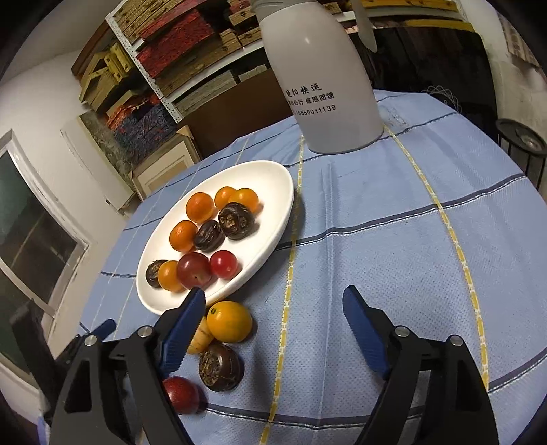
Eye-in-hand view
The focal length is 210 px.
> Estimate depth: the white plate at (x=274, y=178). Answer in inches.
About 10.9 in
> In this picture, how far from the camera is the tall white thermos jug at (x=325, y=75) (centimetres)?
About 20.8 cm
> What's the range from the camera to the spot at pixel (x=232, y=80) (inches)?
About 35.4 in
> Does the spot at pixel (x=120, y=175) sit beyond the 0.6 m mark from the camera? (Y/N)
Y
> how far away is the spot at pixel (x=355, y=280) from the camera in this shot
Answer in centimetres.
About 15.8 cm
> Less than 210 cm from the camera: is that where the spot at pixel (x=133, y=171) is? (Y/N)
Y
